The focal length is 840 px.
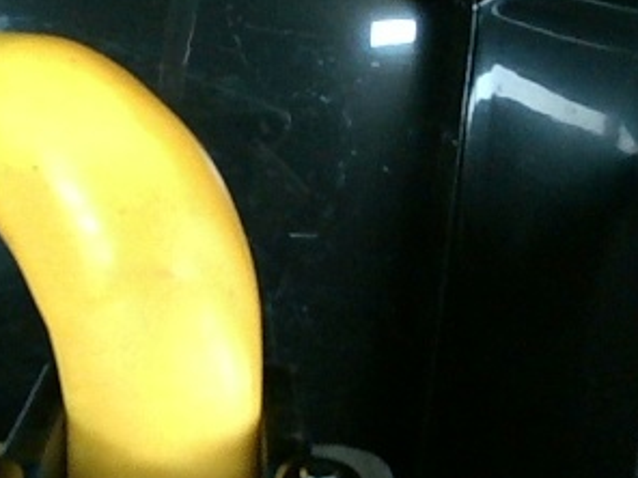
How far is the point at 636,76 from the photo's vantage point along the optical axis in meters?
0.17

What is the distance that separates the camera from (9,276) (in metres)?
0.23

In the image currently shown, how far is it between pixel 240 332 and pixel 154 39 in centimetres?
11.5

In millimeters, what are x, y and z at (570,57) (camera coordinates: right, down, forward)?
(55, -41, 189)

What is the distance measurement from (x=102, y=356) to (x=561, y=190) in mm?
109

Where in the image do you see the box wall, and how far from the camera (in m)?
(561,218), 0.189 m

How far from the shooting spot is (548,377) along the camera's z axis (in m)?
0.19

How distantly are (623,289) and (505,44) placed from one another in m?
0.08

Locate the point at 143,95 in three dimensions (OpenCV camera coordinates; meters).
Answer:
(-0.030, -0.024, 0.138)

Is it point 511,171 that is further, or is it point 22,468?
point 511,171

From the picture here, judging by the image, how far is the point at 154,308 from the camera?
130 millimetres

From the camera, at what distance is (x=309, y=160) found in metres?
0.23

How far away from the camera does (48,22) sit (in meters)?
0.22

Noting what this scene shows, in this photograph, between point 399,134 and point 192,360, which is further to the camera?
point 399,134

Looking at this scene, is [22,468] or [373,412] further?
[373,412]

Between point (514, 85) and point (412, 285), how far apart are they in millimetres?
63

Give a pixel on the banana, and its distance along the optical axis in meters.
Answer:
(136, 261), 0.130 meters

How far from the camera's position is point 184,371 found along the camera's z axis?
0.13 metres

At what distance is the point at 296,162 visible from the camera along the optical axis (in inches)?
9.15
